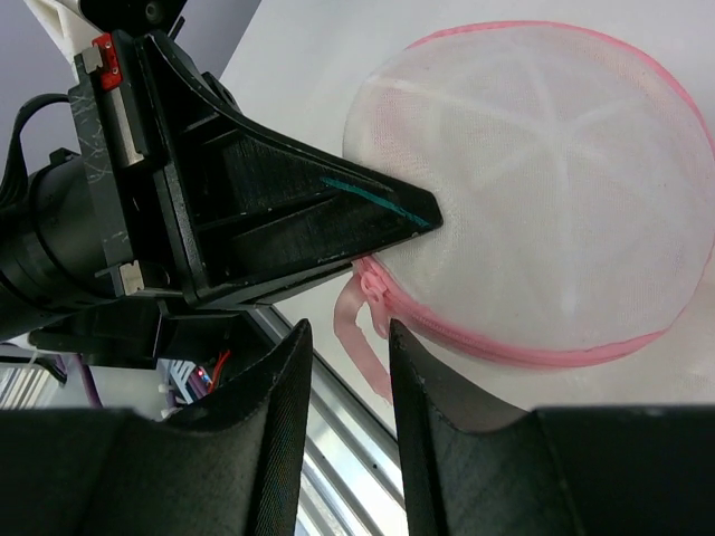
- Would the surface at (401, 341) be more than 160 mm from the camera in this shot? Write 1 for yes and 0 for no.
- 0
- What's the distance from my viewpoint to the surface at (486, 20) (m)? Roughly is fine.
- 0.33 m.
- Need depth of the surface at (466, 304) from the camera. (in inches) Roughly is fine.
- 6 in.
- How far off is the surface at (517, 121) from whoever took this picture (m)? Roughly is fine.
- 0.15 m.
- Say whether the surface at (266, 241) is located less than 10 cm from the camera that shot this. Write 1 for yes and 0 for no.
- 0
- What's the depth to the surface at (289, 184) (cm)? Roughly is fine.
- 15 cm.
